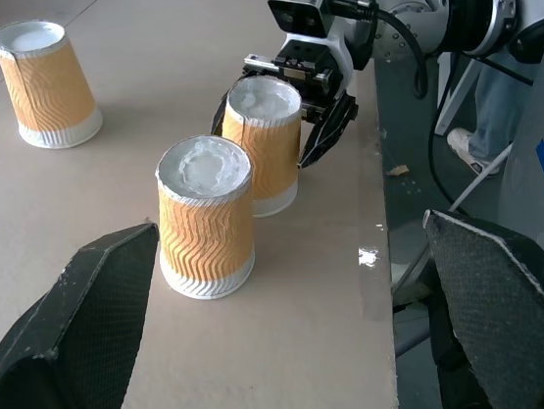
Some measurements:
Could you tell me how far apart the spot at (67, 238) and the spot at (164, 402) really are? (in centimetres)
13.4
Which is closer: the spot at (35, 170), the spot at (164, 402)?
spot at (164, 402)
Tell me the distance between the spot at (496, 18) and the spot at (35, 170). (in centimetres)
42.1
If you measured from the camera, would the spot at (67, 238) or the spot at (218, 127) be closer?
spot at (67, 238)
